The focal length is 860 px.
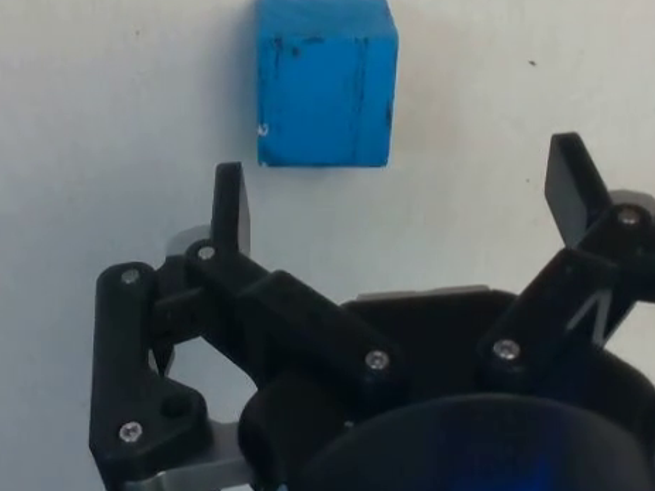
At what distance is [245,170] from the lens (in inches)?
14.79

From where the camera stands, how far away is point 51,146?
367 millimetres

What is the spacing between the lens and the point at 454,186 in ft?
1.260

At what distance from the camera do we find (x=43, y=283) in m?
0.403

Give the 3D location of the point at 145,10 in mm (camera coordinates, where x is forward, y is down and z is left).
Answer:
(340, -91, 71)

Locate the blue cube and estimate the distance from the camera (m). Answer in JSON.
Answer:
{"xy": [326, 78], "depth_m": 0.304}

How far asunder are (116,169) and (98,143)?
14mm

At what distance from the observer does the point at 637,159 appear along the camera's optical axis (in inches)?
15.03

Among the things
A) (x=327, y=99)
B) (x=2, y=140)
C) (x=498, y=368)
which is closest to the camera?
(x=498, y=368)

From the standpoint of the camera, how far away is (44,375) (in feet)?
1.417

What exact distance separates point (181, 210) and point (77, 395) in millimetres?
126

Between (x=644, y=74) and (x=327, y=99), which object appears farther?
(x=644, y=74)

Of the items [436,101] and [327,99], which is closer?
[327,99]

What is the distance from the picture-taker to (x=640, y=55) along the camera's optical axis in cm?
35.8

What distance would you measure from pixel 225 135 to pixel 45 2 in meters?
0.086

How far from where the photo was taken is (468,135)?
0.372 metres

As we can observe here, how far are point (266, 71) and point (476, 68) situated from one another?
0.099 m

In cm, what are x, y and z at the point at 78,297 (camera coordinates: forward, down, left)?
(40.8, 2.5, 11.9)
